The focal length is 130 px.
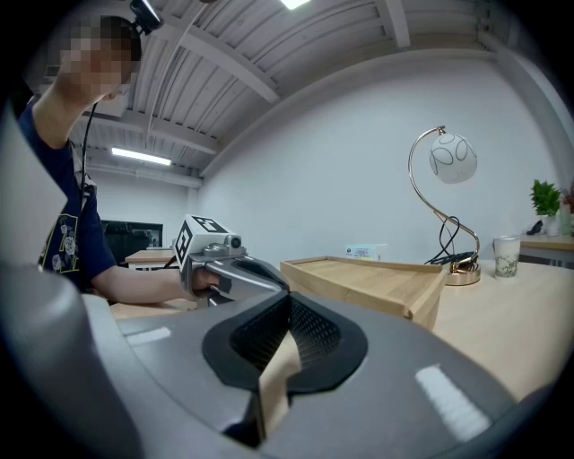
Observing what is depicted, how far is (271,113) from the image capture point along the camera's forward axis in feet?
5.241

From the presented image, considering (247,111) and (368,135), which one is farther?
(247,111)

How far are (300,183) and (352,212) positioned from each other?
60.5 centimetres

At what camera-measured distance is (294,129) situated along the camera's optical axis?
140.4 cm

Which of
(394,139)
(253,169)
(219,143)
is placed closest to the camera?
(394,139)

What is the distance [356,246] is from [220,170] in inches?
110.84

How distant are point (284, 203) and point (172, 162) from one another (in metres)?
3.695

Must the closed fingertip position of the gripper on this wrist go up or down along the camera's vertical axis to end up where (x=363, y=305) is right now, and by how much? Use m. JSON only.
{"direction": "down", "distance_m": 0.031}

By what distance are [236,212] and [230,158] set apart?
1068 mm

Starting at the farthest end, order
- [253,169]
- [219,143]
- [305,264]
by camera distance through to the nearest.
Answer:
[219,143], [253,169], [305,264]

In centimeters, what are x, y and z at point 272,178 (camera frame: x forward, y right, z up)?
(158.1, -19.6, 58.3)

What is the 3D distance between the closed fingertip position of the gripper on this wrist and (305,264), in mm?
213

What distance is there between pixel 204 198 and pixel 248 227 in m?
1.865

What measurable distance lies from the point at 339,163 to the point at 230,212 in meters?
1.775

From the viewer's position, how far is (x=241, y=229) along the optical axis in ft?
6.291

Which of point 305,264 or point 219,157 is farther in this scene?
point 219,157

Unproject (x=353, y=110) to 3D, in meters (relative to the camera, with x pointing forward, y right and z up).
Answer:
(1.008, 0.638, 1.138)

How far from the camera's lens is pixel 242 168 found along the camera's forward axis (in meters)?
1.956

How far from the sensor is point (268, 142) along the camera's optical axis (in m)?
1.650

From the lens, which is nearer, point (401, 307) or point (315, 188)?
point (401, 307)

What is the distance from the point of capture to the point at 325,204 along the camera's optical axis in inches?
46.93

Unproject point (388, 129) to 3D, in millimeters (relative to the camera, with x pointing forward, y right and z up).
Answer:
(847, 851, 829)

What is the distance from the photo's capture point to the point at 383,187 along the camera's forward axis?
0.910 m

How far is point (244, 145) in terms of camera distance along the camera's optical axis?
6.490 feet

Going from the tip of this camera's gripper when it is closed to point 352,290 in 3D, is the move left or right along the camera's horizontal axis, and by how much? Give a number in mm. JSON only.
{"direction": "right", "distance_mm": 80}

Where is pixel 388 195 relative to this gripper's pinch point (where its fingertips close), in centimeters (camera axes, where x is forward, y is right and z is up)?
(78.2, 77.4, 29.2)

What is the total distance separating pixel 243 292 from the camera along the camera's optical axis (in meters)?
0.114
